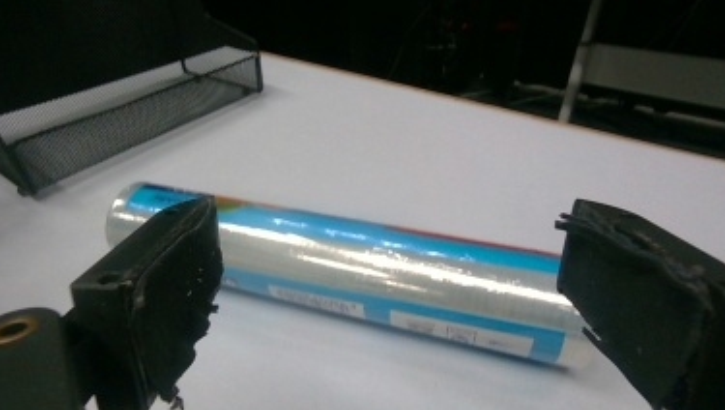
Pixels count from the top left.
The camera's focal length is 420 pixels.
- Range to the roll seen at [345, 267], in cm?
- Around 24 centimeters
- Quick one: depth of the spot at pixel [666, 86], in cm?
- Around 158 centimeters
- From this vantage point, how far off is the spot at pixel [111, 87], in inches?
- Around 24 inches
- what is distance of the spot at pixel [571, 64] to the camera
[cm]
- Around 174 centimeters
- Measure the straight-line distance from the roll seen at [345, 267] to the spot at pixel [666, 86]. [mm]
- Around 1821 millimeters
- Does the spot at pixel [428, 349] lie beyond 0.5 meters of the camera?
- No
